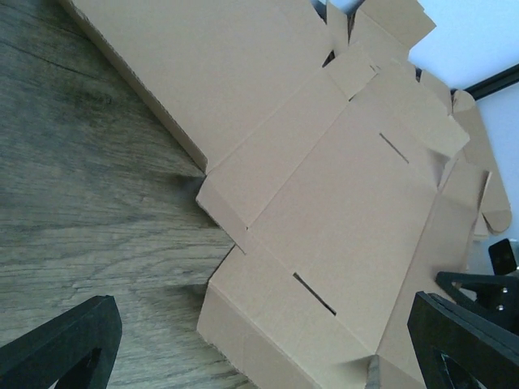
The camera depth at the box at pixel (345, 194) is 14 inches.
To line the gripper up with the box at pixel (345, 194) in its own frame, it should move 4 inches to the right and 3 inches down.
